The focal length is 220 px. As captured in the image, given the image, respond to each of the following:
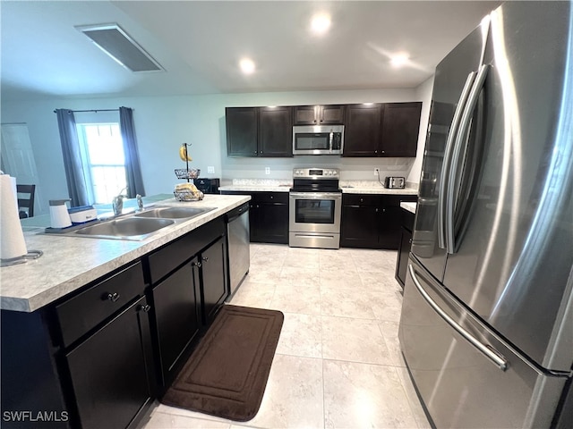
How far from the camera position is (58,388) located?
2.33ft

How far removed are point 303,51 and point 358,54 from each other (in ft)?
2.07

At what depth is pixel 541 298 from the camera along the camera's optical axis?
0.63m

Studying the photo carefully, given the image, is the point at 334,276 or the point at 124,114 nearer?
the point at 334,276

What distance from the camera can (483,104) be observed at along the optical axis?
0.82m

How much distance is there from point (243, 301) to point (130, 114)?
4.06 metres

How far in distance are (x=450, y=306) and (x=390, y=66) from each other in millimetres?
2953

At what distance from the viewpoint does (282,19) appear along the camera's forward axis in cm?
195

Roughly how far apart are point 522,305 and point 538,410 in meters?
0.29

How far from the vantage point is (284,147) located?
3617 mm

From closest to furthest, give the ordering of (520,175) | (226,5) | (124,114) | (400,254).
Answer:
(520,175)
(226,5)
(400,254)
(124,114)

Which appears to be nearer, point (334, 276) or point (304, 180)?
point (334, 276)

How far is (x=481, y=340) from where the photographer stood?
32.2 inches

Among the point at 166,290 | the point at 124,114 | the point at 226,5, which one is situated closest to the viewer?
the point at 166,290

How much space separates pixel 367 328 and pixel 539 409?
49.3 inches

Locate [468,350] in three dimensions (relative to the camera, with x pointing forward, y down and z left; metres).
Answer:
(0.88, 0.54, -0.72)

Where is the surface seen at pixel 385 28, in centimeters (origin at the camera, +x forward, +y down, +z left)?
(204, -169, -90)

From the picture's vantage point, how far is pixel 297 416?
1189 mm

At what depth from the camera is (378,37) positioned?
219cm

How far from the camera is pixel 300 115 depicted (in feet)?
11.4

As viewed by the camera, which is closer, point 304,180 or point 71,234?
point 71,234

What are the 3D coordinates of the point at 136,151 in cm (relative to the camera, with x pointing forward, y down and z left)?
(418, -118, 280)

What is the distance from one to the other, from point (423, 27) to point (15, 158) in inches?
284
